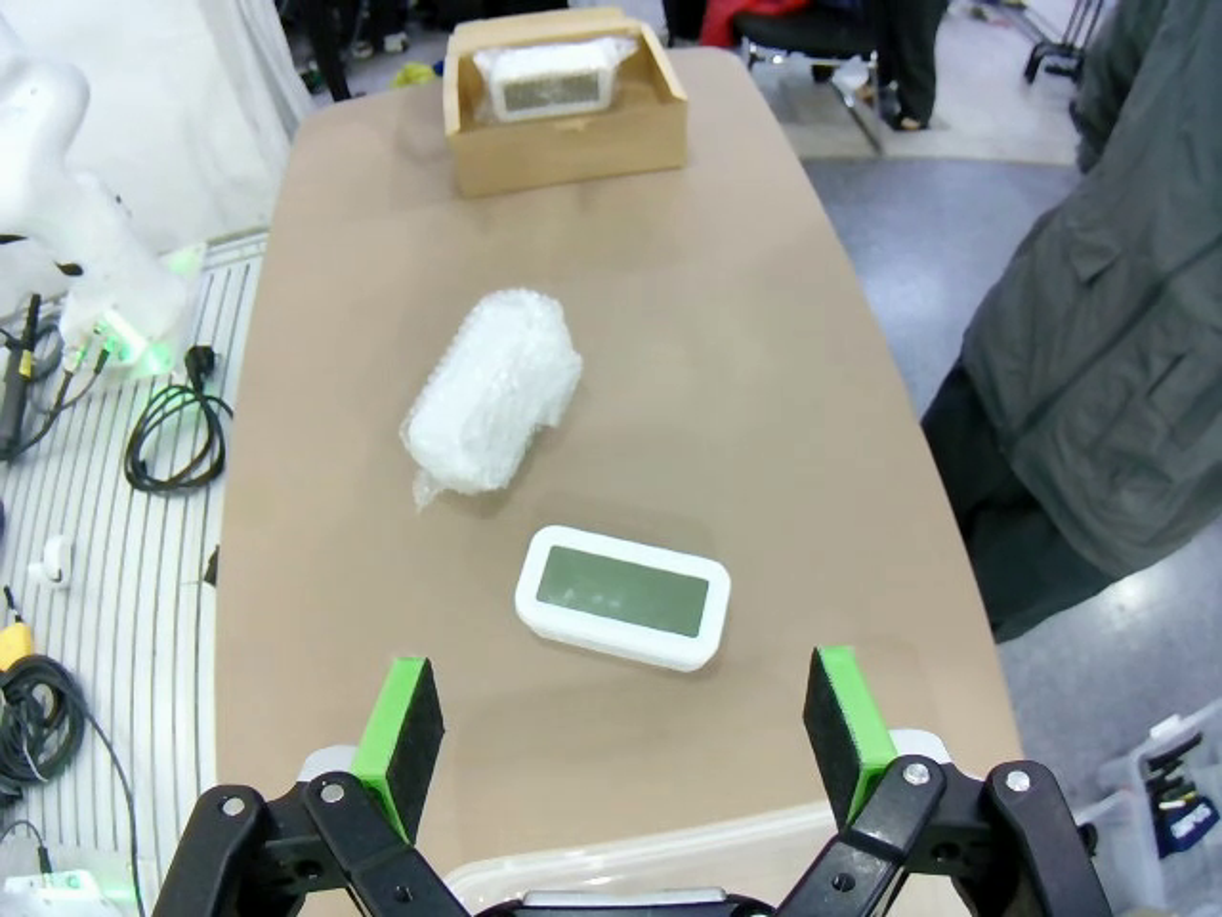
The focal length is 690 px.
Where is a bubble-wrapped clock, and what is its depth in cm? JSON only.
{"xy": [495, 394], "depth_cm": 48.1}
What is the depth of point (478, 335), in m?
0.503
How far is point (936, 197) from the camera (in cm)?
199.0
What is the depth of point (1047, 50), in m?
2.324
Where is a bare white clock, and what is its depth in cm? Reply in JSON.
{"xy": [623, 597], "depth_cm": 44.4}
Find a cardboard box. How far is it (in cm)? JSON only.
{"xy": [564, 149], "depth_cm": 65.3}
